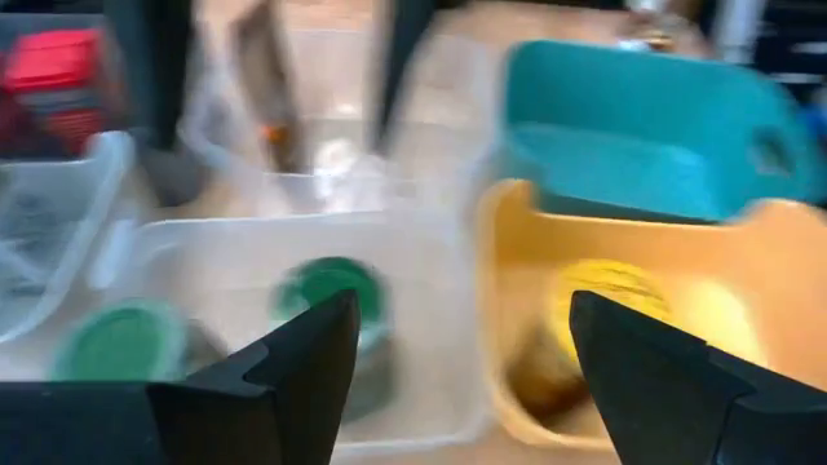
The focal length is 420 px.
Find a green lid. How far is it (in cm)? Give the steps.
Location: (124, 346)
Endpoints: (67, 340), (186, 340)
Apparent size = 186 - 67 = 119 px
Actual size ~ 4.1 cm
Distance from the camera = focal length * actual size / apparent size = 420 * 4.1 / 119 = 14.5 cm
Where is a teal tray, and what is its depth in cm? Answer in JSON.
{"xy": [655, 137], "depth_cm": 38.0}
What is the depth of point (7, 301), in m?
0.268
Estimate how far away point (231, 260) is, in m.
0.265
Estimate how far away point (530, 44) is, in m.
0.334
